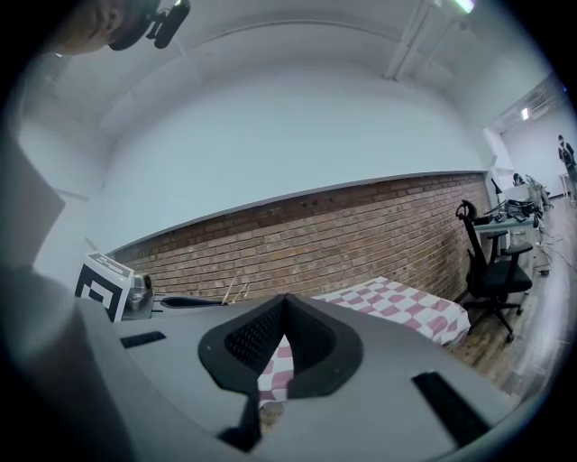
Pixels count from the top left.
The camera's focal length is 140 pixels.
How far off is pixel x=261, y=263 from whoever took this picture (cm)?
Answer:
88.0 centimetres
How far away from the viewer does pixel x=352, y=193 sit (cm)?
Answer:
91.0 centimetres
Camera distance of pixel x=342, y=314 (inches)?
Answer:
2.9 inches
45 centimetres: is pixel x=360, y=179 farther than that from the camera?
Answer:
yes
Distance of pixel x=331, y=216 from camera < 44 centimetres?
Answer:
no
